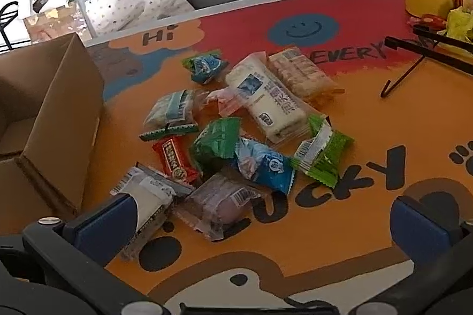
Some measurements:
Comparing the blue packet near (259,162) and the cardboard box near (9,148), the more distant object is the cardboard box.
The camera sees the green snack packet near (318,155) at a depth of 0.322 metres.
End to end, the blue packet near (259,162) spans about 0.054 metres.
